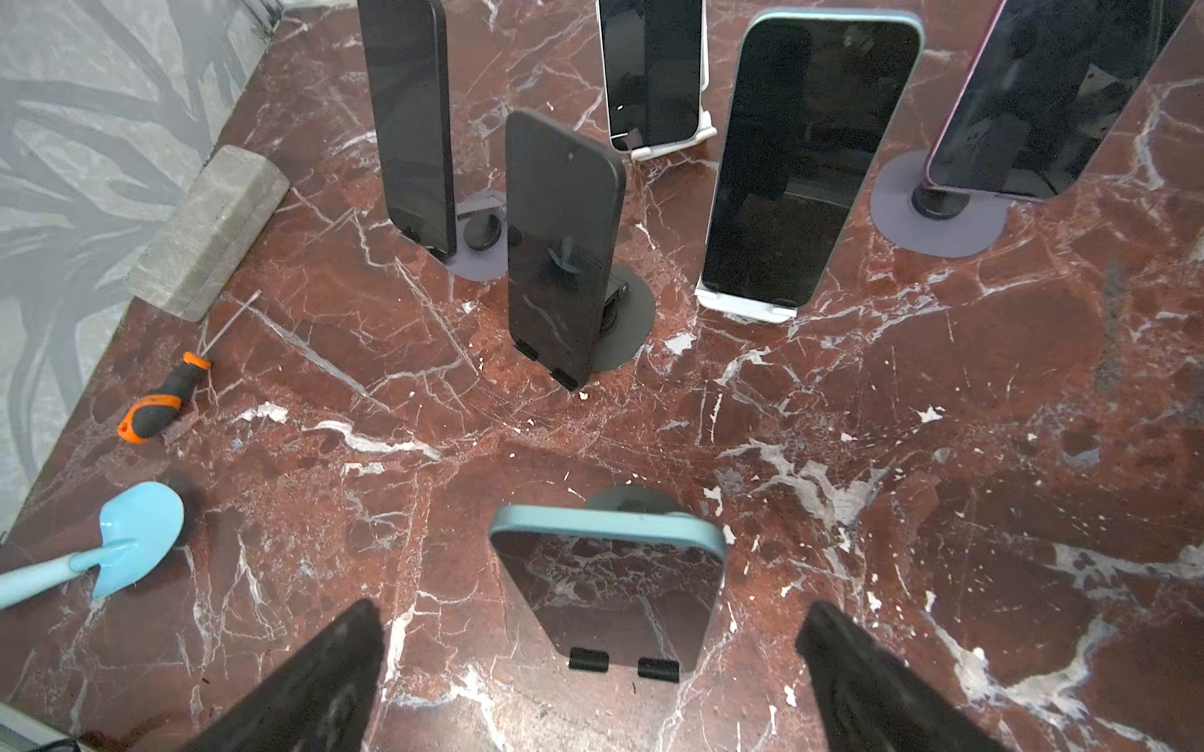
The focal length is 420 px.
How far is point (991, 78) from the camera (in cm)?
21.9
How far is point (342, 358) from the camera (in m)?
0.36
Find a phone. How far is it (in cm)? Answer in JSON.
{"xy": [825, 66], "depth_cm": 18.4}
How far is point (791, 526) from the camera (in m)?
0.26
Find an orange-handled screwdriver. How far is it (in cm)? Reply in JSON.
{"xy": [157, 408], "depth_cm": 35.8}
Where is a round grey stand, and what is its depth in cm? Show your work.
Location: (621, 343)
Opposite edges: (617, 368), (636, 274)
Size in the image = sqrt((636 - 617)^2 + (368 - 274)^2) = 96 px
Real size: about 7.2 cm
Distance from the camera = focal length * real size / size in the image = 420 * 7.2 / 96 = 31.5 cm
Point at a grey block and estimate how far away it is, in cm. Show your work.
Location: (202, 241)
Opposite edges: (158, 307), (260, 155)
Size in the image = sqrt((260 - 158)^2 + (307 - 155)^2) = 183 px
Real size: about 15.9 cm
Distance from the camera = focal length * real size / size in the image = 420 * 15.9 / 183 = 36.5 cm
